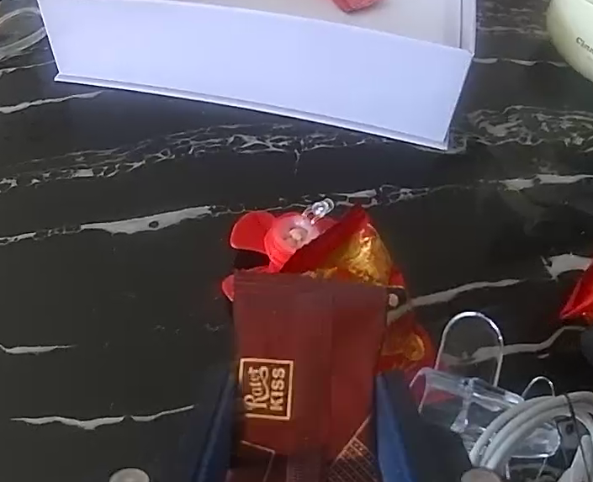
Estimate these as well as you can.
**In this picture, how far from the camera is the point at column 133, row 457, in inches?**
6.3 in

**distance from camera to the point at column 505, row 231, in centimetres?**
22.0 cm

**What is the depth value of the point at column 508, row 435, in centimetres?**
14.4 cm

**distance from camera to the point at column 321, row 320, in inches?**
4.7 in

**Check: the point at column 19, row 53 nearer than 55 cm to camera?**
yep

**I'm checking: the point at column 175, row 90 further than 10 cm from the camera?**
yep

